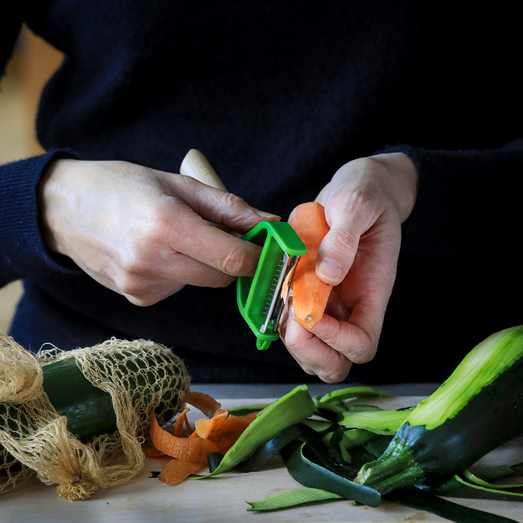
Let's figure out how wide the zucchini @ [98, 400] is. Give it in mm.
46

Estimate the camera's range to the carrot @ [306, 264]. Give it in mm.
472

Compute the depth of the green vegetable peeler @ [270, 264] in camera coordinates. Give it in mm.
462

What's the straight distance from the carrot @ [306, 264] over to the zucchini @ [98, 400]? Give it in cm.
14.9

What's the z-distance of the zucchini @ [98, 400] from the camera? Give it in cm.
47.5

